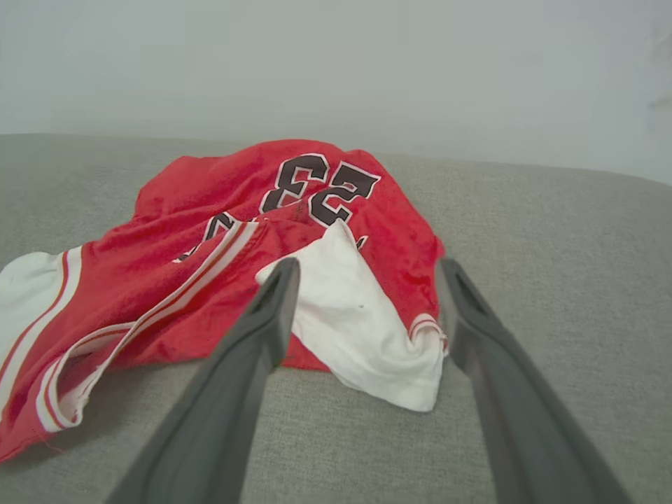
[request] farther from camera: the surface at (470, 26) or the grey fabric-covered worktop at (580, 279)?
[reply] The surface at (470, 26).
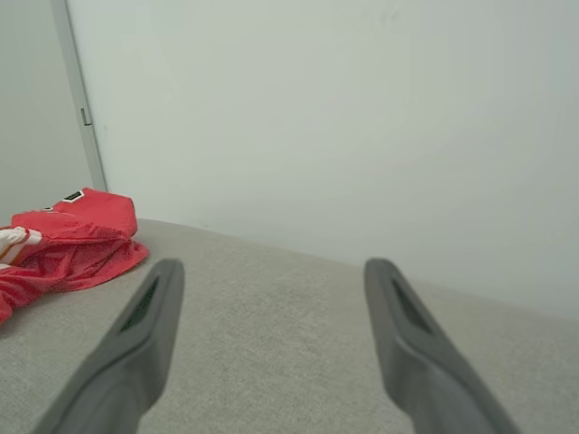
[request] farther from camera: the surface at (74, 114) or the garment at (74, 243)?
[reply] The surface at (74, 114).
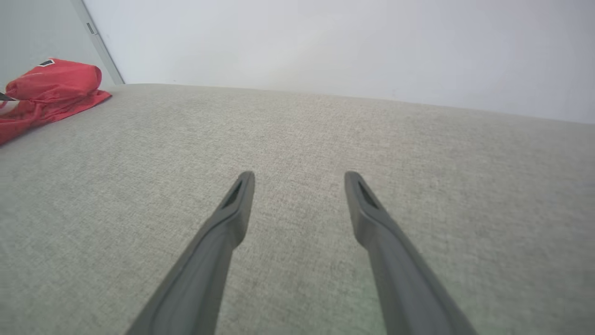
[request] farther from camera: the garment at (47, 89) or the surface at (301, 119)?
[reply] The garment at (47, 89).
